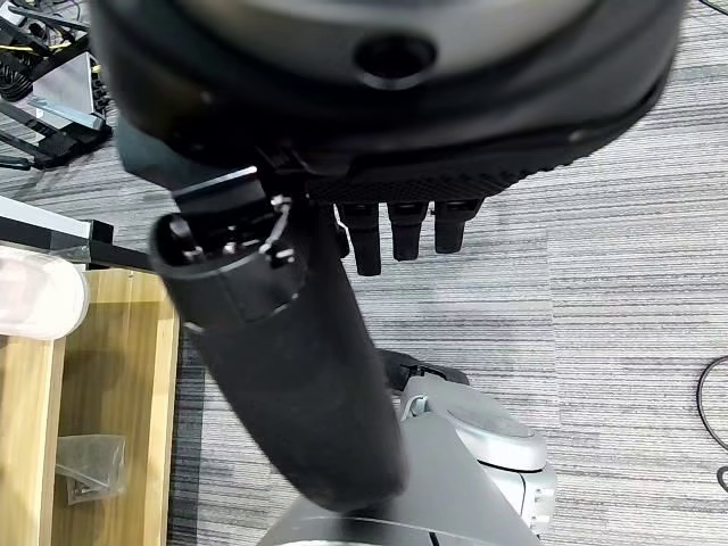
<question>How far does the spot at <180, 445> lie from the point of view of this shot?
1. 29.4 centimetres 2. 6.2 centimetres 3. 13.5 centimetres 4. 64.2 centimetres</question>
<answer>4</answer>
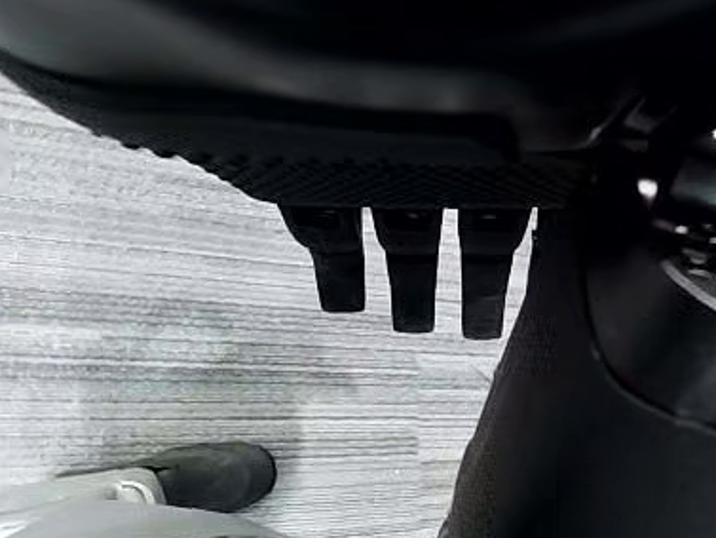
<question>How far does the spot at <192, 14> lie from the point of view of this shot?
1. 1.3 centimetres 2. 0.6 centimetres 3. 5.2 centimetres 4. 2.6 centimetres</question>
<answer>3</answer>
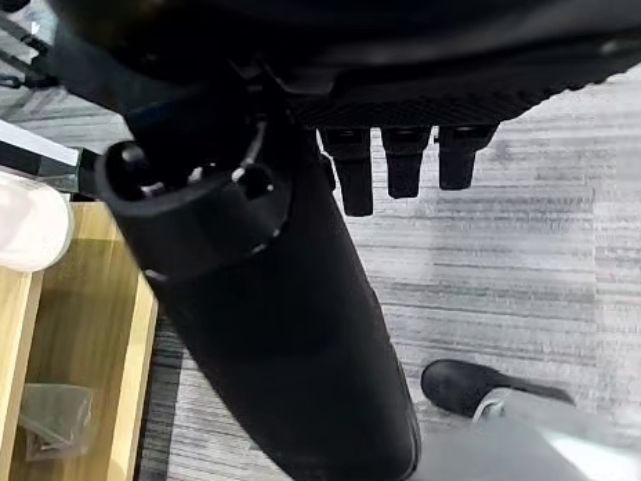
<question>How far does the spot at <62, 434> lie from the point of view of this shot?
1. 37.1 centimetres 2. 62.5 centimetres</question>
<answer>2</answer>
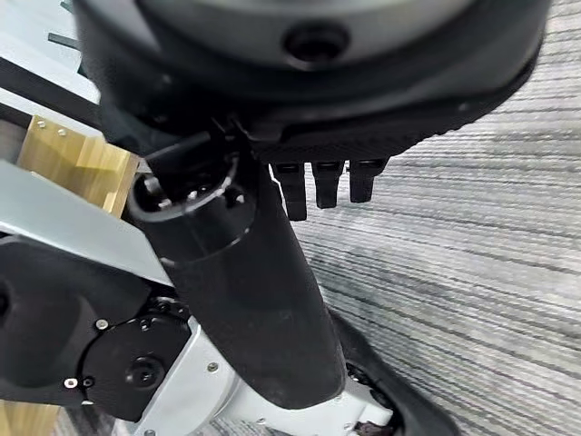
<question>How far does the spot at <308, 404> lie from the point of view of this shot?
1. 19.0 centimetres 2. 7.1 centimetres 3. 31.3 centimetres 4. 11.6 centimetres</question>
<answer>4</answer>
